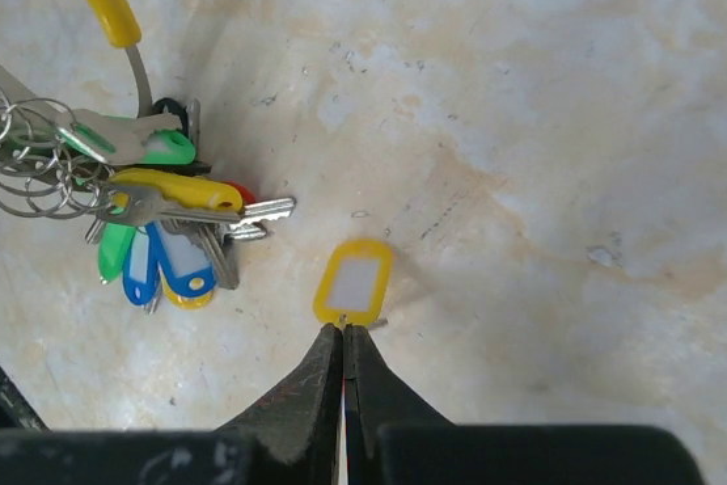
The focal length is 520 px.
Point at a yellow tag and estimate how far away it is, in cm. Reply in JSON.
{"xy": [353, 286], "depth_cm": 16.5}
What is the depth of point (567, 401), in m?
0.17
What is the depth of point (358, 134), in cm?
19.3
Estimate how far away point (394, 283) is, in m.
0.19
